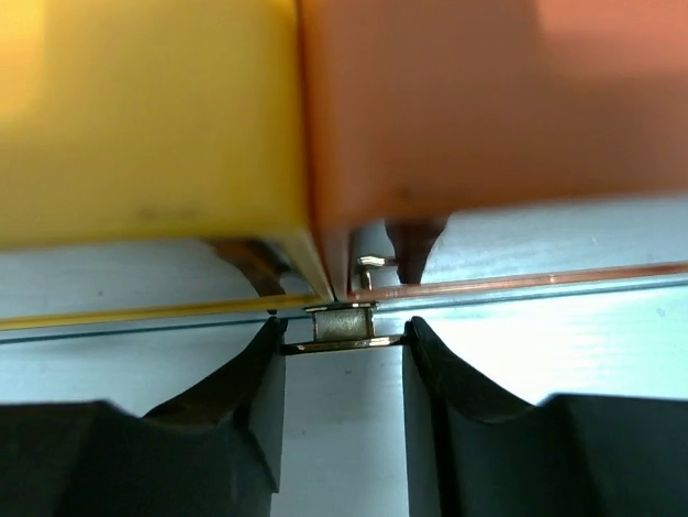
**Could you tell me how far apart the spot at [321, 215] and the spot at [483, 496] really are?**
4.7cm

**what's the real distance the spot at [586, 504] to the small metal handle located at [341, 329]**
12.5cm

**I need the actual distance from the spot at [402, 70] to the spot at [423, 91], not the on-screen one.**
0.5cm

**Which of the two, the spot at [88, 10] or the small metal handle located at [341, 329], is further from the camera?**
the small metal handle located at [341, 329]

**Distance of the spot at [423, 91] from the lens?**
6.9cm

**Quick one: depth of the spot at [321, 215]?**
7.1cm

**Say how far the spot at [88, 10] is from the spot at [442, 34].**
5.9cm

